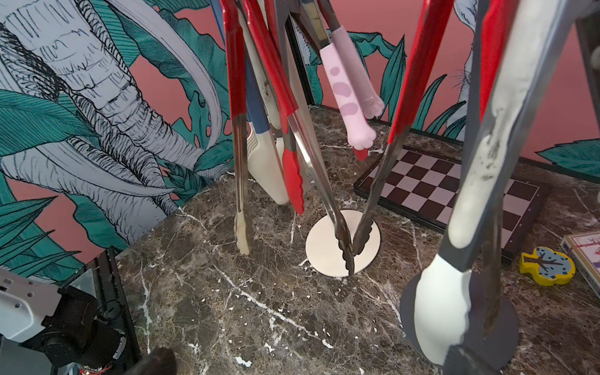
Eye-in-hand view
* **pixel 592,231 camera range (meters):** 0.37
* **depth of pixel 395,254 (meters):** 0.45
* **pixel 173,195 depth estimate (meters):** 0.79
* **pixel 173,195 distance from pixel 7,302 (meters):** 0.45
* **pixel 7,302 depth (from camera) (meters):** 0.35
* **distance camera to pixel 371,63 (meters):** 0.68
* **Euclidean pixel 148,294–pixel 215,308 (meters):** 0.18
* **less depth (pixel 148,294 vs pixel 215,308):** pixel 215,308
